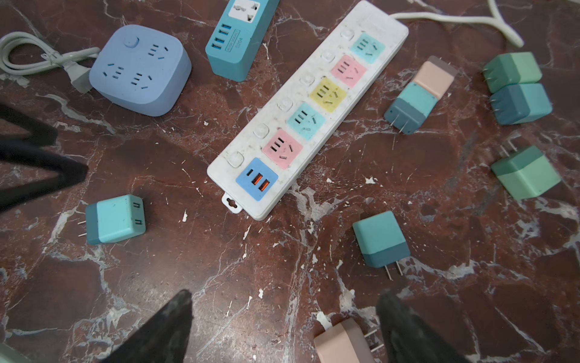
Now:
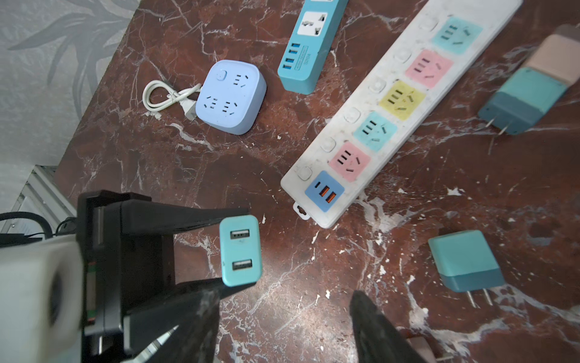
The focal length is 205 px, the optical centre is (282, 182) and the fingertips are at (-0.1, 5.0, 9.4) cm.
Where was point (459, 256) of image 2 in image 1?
[377, 235]
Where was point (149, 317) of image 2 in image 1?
out of view
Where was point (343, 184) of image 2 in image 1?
[276, 172]
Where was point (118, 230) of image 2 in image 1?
out of view
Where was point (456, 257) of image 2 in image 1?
[375, 236]
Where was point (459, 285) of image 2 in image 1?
[379, 261]
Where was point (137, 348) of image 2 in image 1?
out of view
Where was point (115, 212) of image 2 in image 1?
out of view
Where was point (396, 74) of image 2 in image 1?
[323, 72]
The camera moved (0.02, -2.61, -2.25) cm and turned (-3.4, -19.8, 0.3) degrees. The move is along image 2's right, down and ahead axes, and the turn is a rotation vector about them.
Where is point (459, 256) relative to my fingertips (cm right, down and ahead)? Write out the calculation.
Same point in image 1: (377, 235)
Lens distortion: small
With the camera's turn undone = (377, 235) rotated by (3.4, 19.8, -0.3) degrees = (482, 234)
Disparity in x = 482 - 459 = 23 px
Pixels from centre = 482 - 282 = 200 px
Depth = (focal length * move right - pixels from centre * move ahead) / disparity = (205 * 0.02 - 200 * (-2.25)) / 23 = (4.1 - (-450)) / 23 = 454.1 / 23 = 19.7 cm
Right of the camera ~ 17.1 cm
Down from the camera ~ 6.7 cm
From the fingertips = (right, down, depth) - fingertips = (17.1, 6.7, 19.7) - (-0.1, 5.0, 9.4) = (17.2, 1.7, 10.3) cm
Is that point where the fingertips would close? no
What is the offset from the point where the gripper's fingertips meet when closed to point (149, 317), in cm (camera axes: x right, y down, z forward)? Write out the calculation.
Same point in image 1: out of view, so can't triangulate
Estimated depth ~ 11.9 cm
Right of the camera ~ -7.7 cm
Down from the camera ~ 7.3 cm
From the fingertips = (right, down, depth) - fingertips = (-7.7, 7.3, 11.9) - (-0.1, 5.0, 9.4) = (-7.6, 2.3, 2.5) cm
Is that point where the fingertips would close? no
